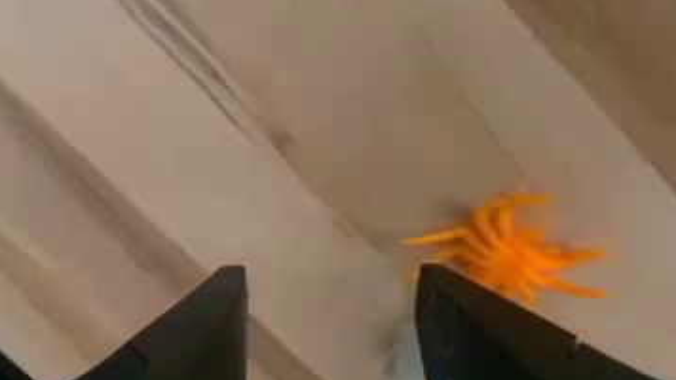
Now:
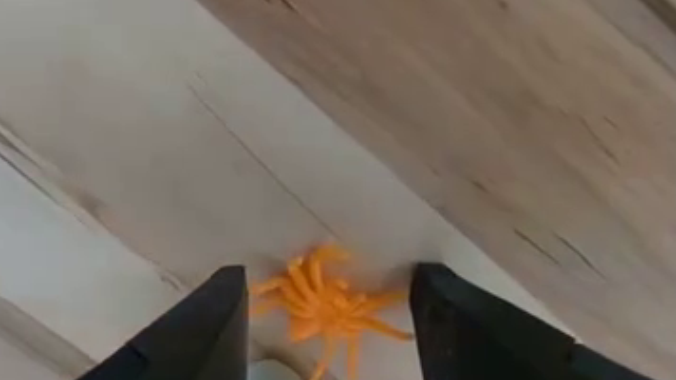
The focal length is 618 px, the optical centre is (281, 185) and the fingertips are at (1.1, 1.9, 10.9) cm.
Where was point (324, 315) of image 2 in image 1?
[509, 267]
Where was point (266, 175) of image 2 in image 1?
[476, 118]
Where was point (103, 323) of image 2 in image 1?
[269, 264]
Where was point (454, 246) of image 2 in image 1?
[663, 205]
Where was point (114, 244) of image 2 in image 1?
[294, 182]
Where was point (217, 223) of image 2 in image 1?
[411, 166]
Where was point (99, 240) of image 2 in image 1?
[279, 178]
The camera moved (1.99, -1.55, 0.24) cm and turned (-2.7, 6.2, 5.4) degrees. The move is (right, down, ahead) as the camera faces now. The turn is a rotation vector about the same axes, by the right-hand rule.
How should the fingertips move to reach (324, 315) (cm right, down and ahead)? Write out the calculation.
Match in image 1: (509, 267)
Lens distortion: small
Without the rotation = (509, 267) rotated by (2.7, -6.2, -5.4) degrees = (440, 217)
Parallax in x = 440 - 324 = 116 px
Pixels from centre = 440 - 281 = 159 px
Depth = (focal length * move right - pixels from centre * move ahead) / parallax = (618 * 1.99 - 159 * 0.24) / 116 = (1229.82 - 38.16) / 116 = 1191.66 / 116 = 10.3 cm
Right of the camera = (x - centre x) * depth / focal length = (324 - 281) * 10.3 / 618 = 0.7 cm
Down from the camera = (y - centre y) * depth / focal length = (315 - 185) * 10.3 / 618 = 2.2 cm
Offset = (right, down, depth) - fingertips = (0.7, 2.2, 10.3) - (1.1, 1.9, 10.9) = (-0.4, 0.3, -0.6) cm
Is that point where the fingertips would close? yes
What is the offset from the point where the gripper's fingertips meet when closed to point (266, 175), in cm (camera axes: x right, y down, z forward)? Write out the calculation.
Match in image 1: (476, 118)
Lens distortion: small
Without the rotation = (476, 118) rotated by (2.7, -6.2, -5.4) degrees = (397, 76)
Parallax in x = 397 - 266 = 131 px
Pixels from centre = 397 - 281 = 116 px
Depth = (focal length * move right - pixels from centre * move ahead) / parallax = (618 * 1.99 - 116 * 0.24) / 131 = (1229.82 - 27.84) / 131 = 1201.98 / 131 = 9.2 cm
Right of the camera = (x - centre x) * depth / focal length = (266 - 281) * 9.2 / 618 = -0.2 cm
Down from the camera = (y - centre y) * depth / focal length = (175 - 185) * 9.2 / 618 = -0.1 cm
Offset = (right, down, depth) - fingertips = (-0.2, -0.1, 9.2) - (1.1, 1.9, 10.9) = (-1.3, -2.0, -1.7) cm
Is that point where the fingertips would close? no
